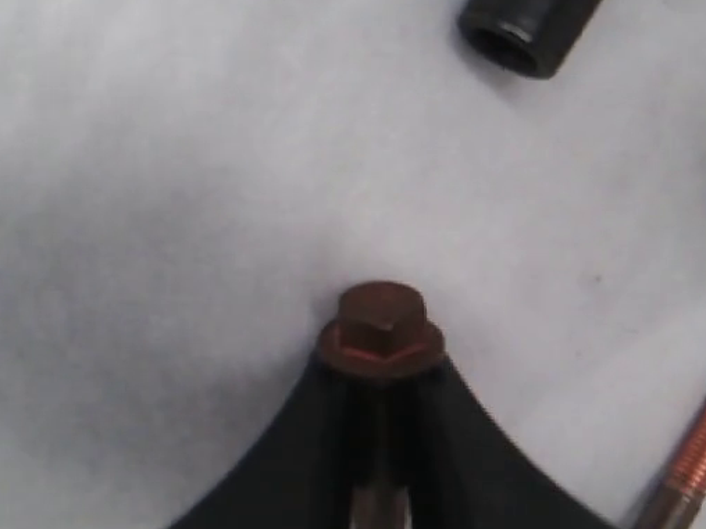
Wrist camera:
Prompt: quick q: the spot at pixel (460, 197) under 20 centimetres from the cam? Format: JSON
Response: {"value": true}

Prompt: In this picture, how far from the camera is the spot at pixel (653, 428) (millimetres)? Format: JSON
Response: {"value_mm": 148}

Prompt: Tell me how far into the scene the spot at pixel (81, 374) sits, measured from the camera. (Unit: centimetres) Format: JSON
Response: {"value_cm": 10.1}

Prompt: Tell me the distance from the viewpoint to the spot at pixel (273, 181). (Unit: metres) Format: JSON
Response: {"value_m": 0.102}

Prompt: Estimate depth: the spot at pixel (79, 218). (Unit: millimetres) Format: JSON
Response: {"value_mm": 94}

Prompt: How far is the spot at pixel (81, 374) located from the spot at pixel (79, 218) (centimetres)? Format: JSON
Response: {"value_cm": 2.3}

